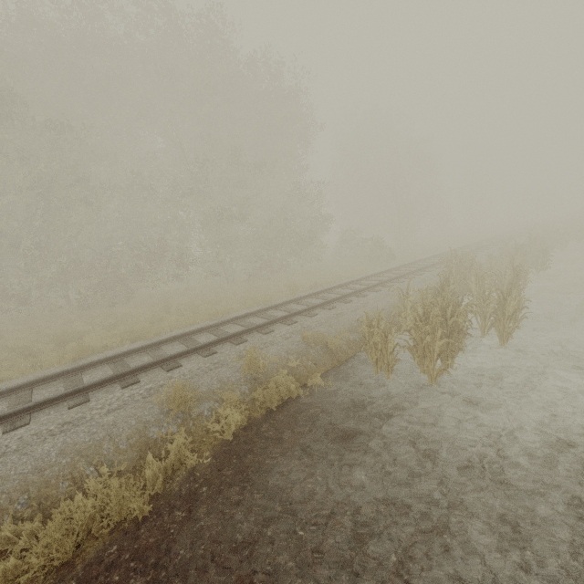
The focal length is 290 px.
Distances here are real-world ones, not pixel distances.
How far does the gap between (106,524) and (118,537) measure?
0.26 metres

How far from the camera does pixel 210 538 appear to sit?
12.7ft

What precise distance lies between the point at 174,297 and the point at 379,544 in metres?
17.3

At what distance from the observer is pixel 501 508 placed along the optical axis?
3.88 metres

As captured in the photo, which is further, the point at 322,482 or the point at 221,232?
the point at 221,232

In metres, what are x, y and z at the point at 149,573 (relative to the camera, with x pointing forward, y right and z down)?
(3.53, -1.72, 3.40)

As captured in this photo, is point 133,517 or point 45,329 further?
point 45,329

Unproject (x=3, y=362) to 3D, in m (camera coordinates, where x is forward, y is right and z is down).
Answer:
(10.23, -10.12, 2.48)

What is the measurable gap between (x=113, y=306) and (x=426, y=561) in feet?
62.8

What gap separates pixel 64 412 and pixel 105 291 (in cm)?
1360

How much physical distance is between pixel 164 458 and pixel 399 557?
402 cm

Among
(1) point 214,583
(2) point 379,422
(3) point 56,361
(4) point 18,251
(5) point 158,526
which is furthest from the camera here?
(4) point 18,251

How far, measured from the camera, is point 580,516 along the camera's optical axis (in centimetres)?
369

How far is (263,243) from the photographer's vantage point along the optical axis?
70.8 ft

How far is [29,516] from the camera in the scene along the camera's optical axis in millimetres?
4273

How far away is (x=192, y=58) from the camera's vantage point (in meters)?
17.3

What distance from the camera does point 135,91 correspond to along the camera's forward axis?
57.2ft

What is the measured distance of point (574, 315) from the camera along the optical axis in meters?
10.1

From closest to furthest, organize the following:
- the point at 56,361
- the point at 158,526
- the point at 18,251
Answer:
the point at 158,526 < the point at 56,361 < the point at 18,251

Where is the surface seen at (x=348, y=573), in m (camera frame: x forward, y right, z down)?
(3.33, 0.64, 3.21)

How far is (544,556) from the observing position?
3.31 m

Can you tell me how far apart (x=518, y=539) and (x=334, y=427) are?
2.93 metres

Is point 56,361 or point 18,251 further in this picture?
point 18,251
